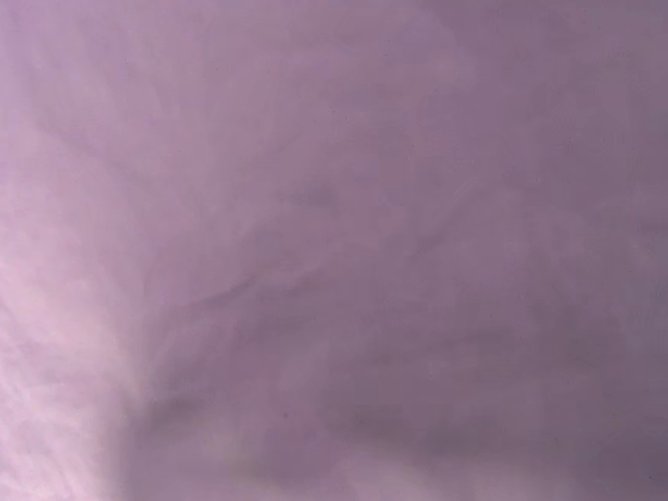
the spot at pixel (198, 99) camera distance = 89 mm
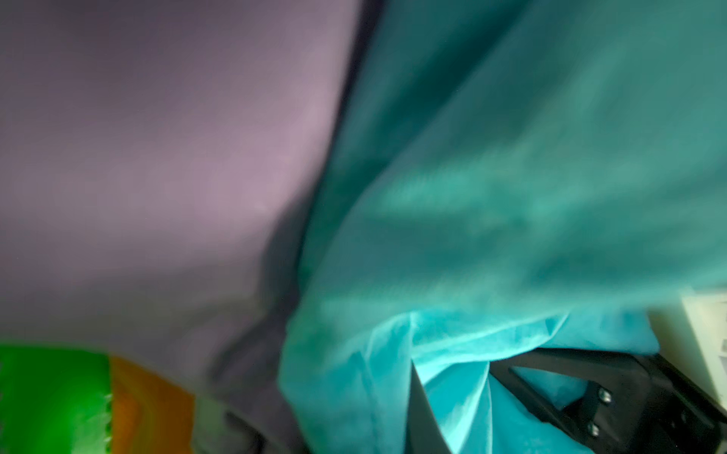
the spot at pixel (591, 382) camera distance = 141 mm
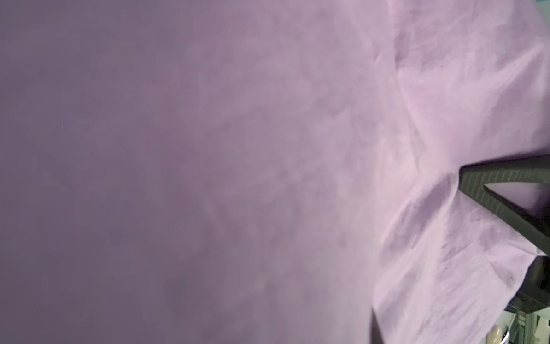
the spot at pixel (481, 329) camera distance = 179 mm
